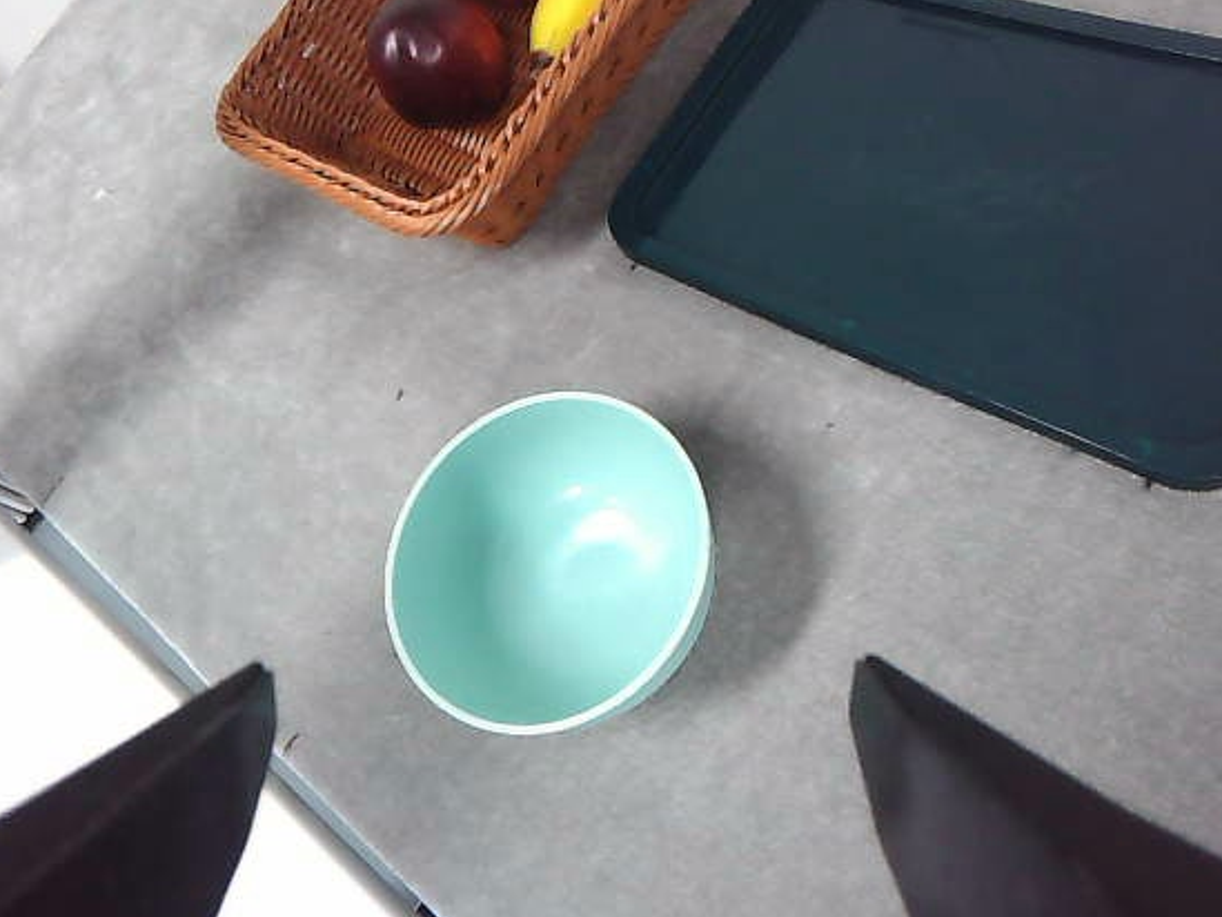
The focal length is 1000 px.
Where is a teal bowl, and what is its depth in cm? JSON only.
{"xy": [553, 541], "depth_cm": 38.0}
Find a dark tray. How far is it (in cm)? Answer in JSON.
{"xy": [993, 196], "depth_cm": 37.7}
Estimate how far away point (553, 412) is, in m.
0.35
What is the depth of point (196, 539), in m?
0.47
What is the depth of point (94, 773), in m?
0.09
